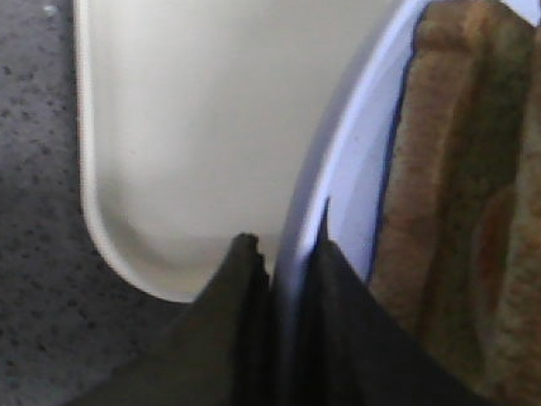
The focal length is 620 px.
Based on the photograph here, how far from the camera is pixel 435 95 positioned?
159 mm

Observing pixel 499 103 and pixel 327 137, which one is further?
pixel 499 103

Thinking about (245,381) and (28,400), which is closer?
(245,381)

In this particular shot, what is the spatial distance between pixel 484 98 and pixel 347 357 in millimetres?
103

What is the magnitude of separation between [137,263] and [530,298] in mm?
116

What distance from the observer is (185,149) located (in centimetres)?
22.0

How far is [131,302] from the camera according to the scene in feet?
0.660

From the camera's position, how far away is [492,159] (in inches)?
6.30

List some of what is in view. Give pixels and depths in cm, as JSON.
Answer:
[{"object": "tray", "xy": [188, 83], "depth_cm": 22.7}, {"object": "sandwich", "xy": [530, 209], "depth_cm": 13.2}]

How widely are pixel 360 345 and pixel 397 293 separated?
7.9 cm

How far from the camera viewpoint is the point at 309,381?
11.0 centimetres

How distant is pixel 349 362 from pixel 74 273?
13.4 centimetres

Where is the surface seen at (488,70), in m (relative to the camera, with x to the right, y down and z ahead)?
(0.057, -0.034, 0.158)

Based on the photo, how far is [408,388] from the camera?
0.240ft

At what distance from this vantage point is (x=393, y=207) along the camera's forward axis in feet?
0.528

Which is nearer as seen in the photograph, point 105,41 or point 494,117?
point 494,117

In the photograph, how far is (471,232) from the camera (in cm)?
15.7

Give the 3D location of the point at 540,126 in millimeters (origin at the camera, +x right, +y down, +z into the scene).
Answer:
(60, -17, 136)
